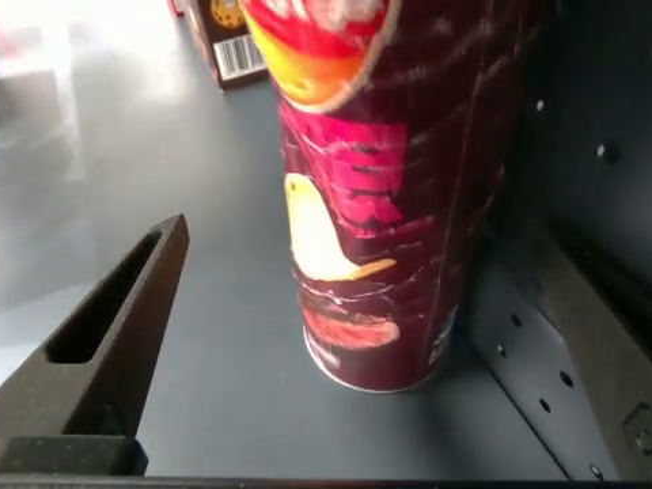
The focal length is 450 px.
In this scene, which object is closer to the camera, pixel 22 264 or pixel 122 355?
pixel 122 355

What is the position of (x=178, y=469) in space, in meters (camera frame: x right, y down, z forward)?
(-0.059, 0.091, 0.179)

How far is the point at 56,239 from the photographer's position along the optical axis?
0.850 feet

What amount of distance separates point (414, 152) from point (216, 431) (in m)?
0.15

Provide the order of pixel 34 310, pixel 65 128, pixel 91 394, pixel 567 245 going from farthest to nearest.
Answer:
pixel 65 128
pixel 34 310
pixel 567 245
pixel 91 394

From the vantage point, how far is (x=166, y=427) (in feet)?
0.62

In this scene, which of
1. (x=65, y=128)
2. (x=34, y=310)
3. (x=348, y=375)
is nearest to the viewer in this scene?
(x=348, y=375)

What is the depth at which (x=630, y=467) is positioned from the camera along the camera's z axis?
8.1cm

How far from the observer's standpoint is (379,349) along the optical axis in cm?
15.4

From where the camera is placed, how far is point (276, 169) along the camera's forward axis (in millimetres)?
280

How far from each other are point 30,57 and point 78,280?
0.951 ft

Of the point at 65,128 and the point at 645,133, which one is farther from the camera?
the point at 65,128

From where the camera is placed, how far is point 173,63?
0.38m

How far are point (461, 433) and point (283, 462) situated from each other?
7.2 cm

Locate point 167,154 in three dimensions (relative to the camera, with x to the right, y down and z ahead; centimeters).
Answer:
(-10.7, -6.1, 30.0)

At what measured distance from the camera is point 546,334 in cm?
14.4

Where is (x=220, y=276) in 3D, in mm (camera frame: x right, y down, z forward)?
(-55, 17, 235)

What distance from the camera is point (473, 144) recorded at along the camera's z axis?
0.10 m

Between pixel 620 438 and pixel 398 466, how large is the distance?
105 mm

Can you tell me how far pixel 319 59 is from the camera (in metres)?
0.08

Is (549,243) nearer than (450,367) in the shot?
Yes

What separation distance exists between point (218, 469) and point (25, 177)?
23.9 cm

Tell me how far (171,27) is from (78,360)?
0.42m
